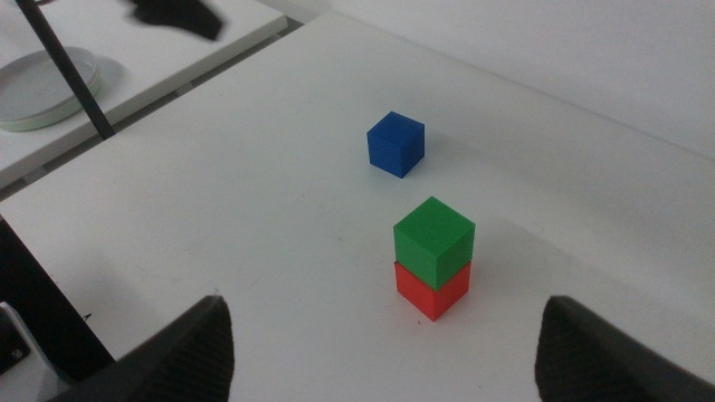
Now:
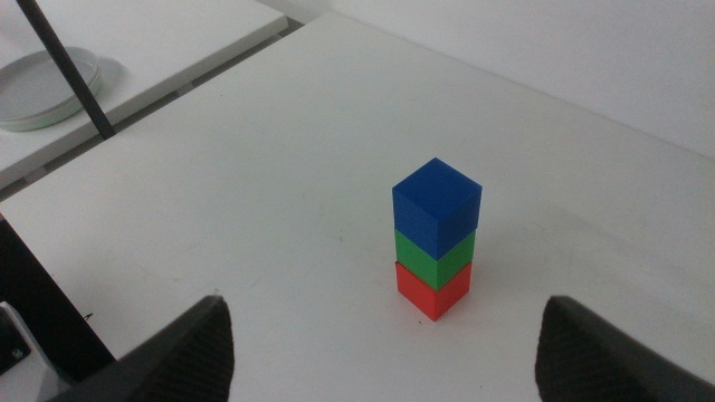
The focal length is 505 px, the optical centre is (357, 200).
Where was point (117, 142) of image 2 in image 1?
[117, 142]
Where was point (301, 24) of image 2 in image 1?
[300, 23]
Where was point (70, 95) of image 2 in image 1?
[70, 95]
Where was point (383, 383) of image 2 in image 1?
[383, 383]
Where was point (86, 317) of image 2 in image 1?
[85, 318]
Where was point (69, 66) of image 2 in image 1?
[68, 66]
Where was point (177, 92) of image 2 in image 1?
[176, 91]
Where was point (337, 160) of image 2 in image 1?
[337, 160]
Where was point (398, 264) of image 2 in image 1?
[397, 264]
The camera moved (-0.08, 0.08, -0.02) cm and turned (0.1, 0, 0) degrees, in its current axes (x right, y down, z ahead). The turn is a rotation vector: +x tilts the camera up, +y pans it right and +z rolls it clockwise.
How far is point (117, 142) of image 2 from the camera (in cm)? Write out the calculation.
In image 1: (117, 142)
Lens distortion: small
With the camera's turn undone = (117, 142) rotated by (-0.1, 0, 0) degrees = (117, 143)
Parallax in y = 143 - 142 = 1 px, too small to triangulate
Depth ~ 70.0 cm
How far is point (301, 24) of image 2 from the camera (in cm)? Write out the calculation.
In image 1: (300, 23)
Lens distortion: small
With the camera's turn undone = (300, 23) rotated by (-0.1, 0, 0) degrees = (300, 24)
Parallax in x = 300 - 301 = -1 px, too small to triangulate
Depth ~ 92.4 cm
